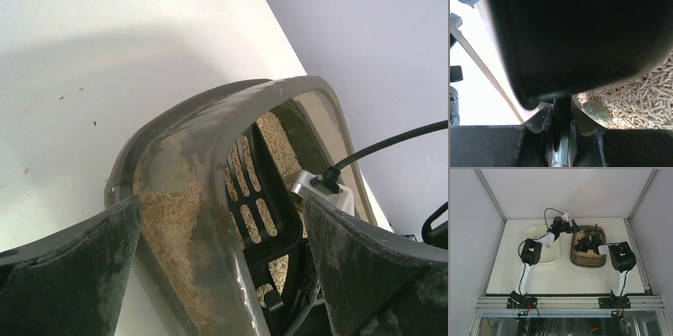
Q: Tell me how far into the scene the black slotted scoop seen at (255,204) sits, measured from the camera. Measure in cm.
A: Roughly 24.1 cm
Q: does the gripper need to shift right to line up with the black slotted scoop seen at (255,204)
A: Yes
